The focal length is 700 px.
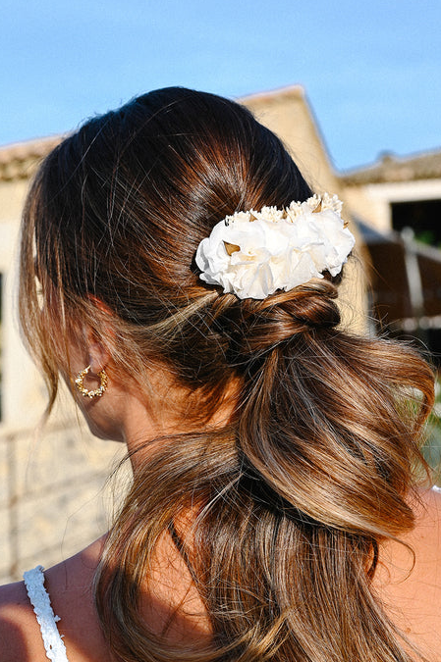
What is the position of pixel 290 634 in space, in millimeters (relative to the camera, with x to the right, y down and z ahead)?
(101, 441, 1021)

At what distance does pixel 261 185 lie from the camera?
1229 mm

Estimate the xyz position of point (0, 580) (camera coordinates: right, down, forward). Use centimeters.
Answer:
(-170, 193, 540)

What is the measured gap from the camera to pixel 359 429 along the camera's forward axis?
1147 mm

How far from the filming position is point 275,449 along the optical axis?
109cm

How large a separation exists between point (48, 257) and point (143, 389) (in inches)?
12.1

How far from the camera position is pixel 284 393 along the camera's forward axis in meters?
1.16

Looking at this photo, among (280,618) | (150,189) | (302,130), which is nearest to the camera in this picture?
(280,618)

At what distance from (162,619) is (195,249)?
1.94 feet

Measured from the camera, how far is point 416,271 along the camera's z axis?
970 centimetres

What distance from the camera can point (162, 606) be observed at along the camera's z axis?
1045mm

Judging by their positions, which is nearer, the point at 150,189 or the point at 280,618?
the point at 280,618

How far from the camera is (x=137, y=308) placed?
1.21 metres

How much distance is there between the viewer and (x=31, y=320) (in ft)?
4.54

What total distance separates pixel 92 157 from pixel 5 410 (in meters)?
6.02

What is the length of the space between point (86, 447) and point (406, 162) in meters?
14.5

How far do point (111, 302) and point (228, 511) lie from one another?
1.36ft

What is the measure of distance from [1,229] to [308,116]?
334 centimetres

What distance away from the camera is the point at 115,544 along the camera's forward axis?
3.59 ft

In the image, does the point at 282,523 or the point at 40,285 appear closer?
the point at 282,523

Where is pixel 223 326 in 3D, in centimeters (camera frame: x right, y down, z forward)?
(1, -1, 123)

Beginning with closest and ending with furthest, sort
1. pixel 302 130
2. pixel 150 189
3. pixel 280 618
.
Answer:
1. pixel 280 618
2. pixel 150 189
3. pixel 302 130

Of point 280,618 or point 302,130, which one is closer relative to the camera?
point 280,618
